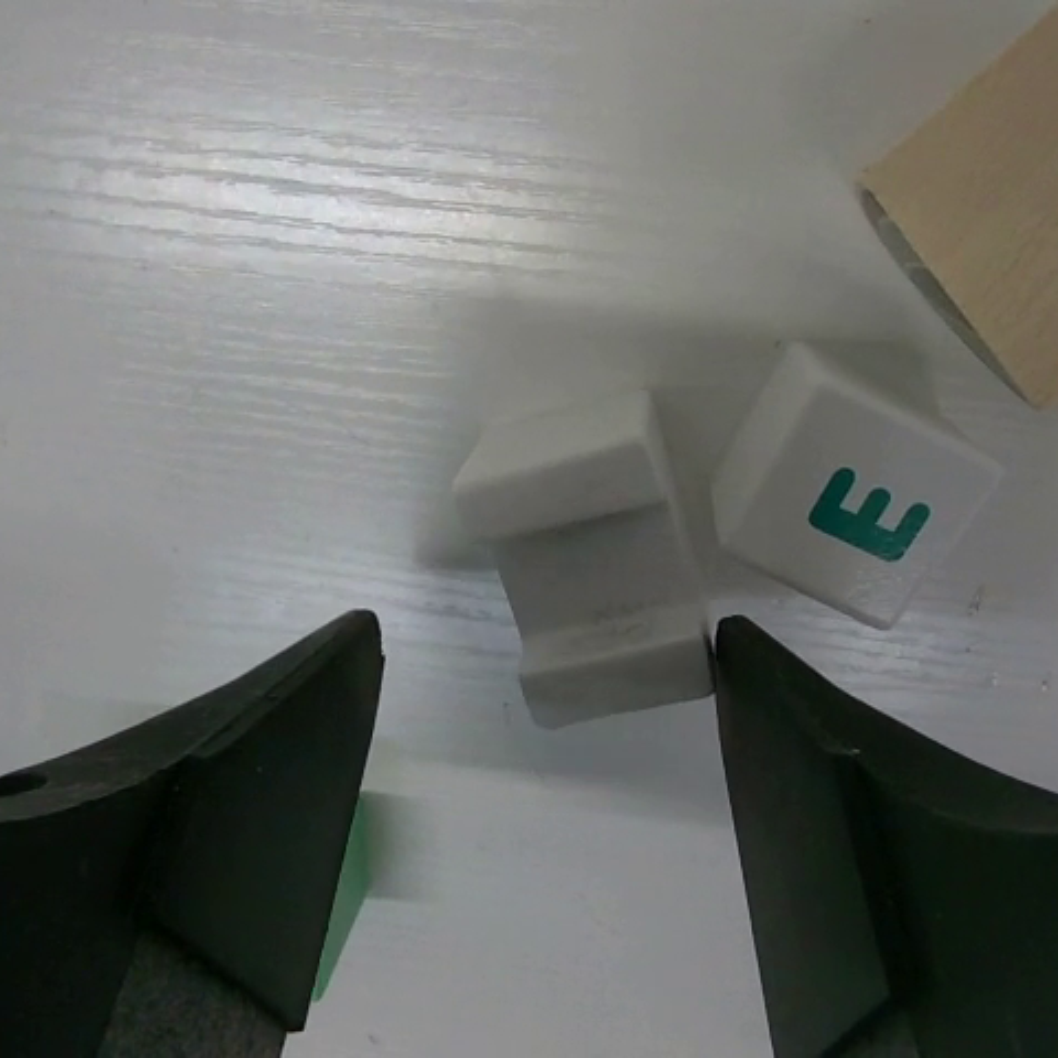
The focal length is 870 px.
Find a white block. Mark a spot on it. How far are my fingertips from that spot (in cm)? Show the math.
Where the fingertips would meet: pixel (543, 634), depth ≈ 14.9 cm
White block: pixel (565, 490), depth ≈ 13.2 cm
Forward = object depth - fingertip depth = 13.2 - 14.9 = -1.7 cm
Right of the fingertips ≈ 0.4 cm
Down from the fingertips ≈ -2.4 cm
Total distance = √(forward² + right² + down²) = √((-1.7)² + 0.4² + (-2.4)²) = 3.0 cm
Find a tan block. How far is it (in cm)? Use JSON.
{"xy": [1034, 197], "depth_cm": 11.1}
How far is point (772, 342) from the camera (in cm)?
14.3
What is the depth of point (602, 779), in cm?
17.9
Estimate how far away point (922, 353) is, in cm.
14.1
